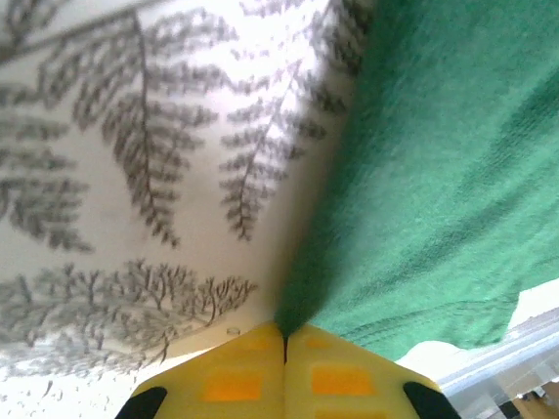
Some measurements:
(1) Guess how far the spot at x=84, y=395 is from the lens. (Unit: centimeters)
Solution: 8.6 cm
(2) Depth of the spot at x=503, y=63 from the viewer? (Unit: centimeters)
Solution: 5.9 cm
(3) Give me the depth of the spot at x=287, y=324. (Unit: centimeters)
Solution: 8.9 cm
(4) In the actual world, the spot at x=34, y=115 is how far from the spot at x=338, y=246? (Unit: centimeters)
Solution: 5.7 cm
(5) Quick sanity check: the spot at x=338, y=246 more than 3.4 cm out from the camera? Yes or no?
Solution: Yes
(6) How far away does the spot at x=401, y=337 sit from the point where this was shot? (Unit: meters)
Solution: 0.140 m
